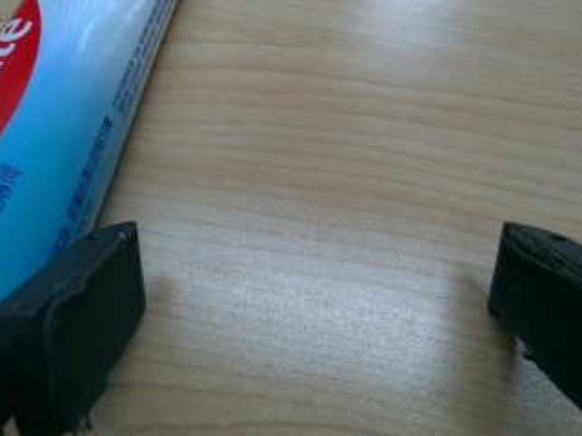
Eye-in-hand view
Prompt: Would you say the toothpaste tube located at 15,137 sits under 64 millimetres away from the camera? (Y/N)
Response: N

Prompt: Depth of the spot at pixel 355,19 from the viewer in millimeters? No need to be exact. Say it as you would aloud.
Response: one hundred fifty-four millimetres

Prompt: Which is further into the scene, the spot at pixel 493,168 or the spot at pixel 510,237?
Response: the spot at pixel 493,168

